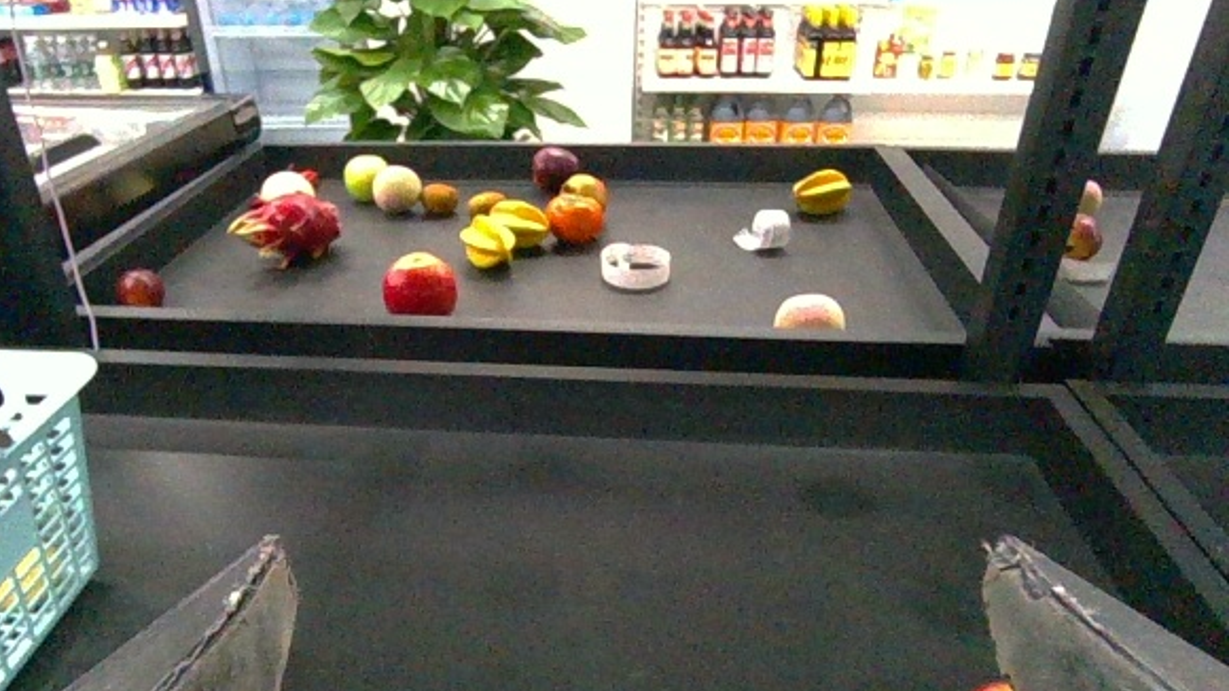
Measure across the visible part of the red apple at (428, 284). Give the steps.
Physical size ≈ 8.8 cm
Opposite edges: (384, 284), (454, 284)
Apparent size = 454 - 384 = 70 px
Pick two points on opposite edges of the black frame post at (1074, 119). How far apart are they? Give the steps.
Physical size ≈ 6.2 cm
Opposite edges: (1031, 108), (1105, 127)
Apparent size = √((1105 - 1031)² + (127 - 108)²) = 76 px
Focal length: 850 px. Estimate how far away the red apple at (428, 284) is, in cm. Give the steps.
Depth = focal length × physical size / apparent size = 850 × 8.8 / 70 = 106.9 cm
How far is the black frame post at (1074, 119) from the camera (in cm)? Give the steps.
Depth = focal length × physical size / apparent size = 850 × 6.2 / 76 = 69.3 cm
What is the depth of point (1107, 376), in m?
0.844
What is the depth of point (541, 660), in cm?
62.2
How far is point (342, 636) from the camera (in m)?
0.644
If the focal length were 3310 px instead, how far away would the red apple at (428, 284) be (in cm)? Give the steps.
Depth = focal length × physical size / apparent size = 3310 × 8.8 / 70 = 416.1 cm
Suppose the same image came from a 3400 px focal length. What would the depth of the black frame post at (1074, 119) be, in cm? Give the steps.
Depth = focal length × physical size / apparent size = 3400 × 6.2 / 76 = 277.4 cm
